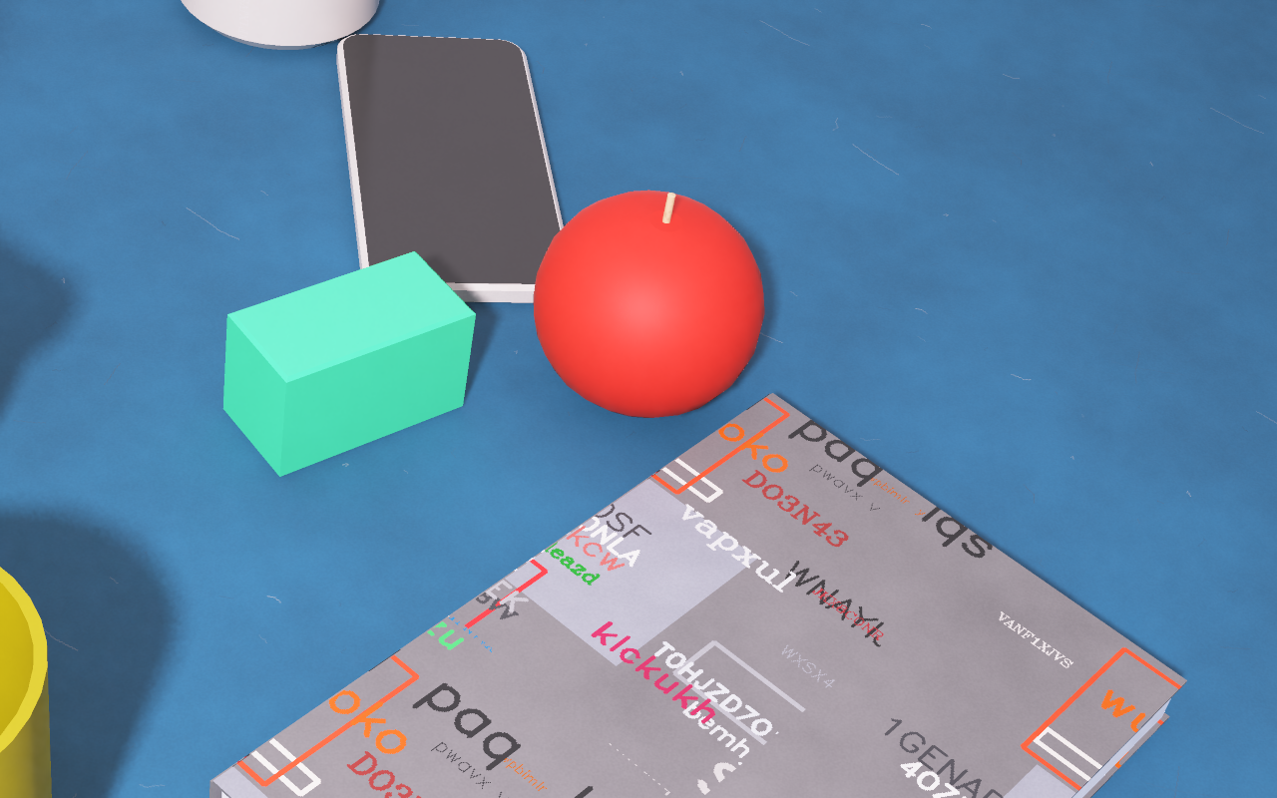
The camera is separated from the phone seen at column 448, row 160 by 79.8 centimeters.
In this image, the depth of the spot at column 42, row 392 is roughly 69.2 centimeters.
Looking through the camera, the spot at column 1134, row 709 is about 64.2 centimeters away.
The block seen at column 346, row 361 lies at roughly 66.5 centimeters from the camera.
Measured from the camera, the spot at column 686, row 154 is 83.8 centimeters away.
Along the camera's viewing axis, the spot at column 145, row 474 is 67.4 centimeters out.
